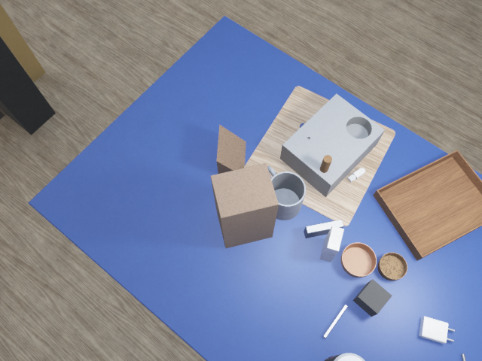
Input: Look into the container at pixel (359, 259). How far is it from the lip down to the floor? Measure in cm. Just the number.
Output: 2.3
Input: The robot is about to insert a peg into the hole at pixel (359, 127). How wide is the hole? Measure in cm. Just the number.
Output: 5.4
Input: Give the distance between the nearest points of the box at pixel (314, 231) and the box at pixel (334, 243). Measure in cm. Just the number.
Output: 0.8
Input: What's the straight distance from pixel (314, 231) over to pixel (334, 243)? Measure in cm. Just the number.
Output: 7.2
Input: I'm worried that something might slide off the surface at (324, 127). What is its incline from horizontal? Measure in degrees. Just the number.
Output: 0
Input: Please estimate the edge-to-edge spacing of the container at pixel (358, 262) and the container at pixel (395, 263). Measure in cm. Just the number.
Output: 0.8
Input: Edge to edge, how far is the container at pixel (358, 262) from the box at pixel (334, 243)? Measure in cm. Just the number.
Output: 1.5
